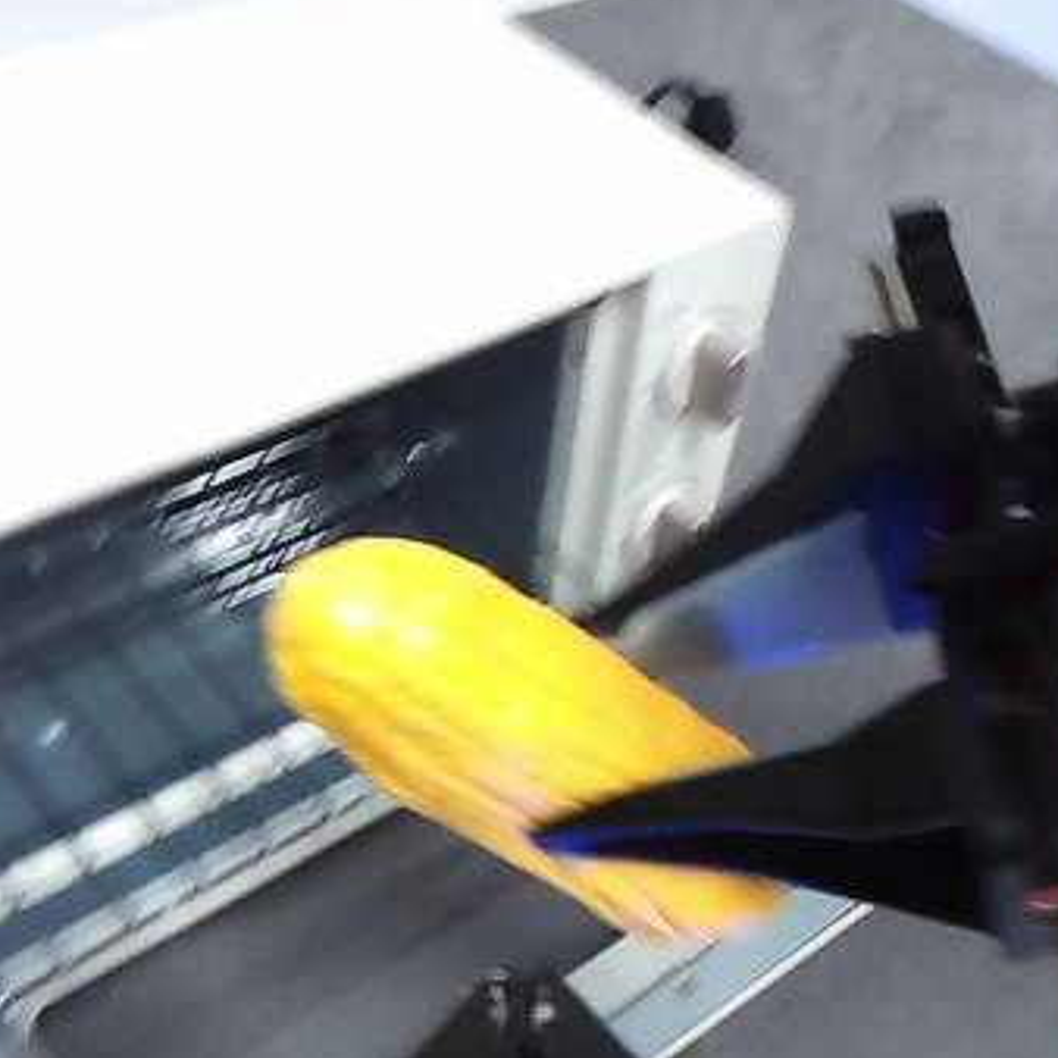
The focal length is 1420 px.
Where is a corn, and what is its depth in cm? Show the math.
Location: (480, 708)
Edges: (471, 836), (590, 637)
Apparent size = sqrt((590 - 471)^2 + (836 - 637)^2) = 232 px
True size: about 4.5 cm
Depth = focal length * true size / apparent size = 1420 * 4.5 / 232 = 27.5 cm
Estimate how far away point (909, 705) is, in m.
0.236
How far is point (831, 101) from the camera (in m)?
0.908
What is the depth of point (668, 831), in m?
0.253
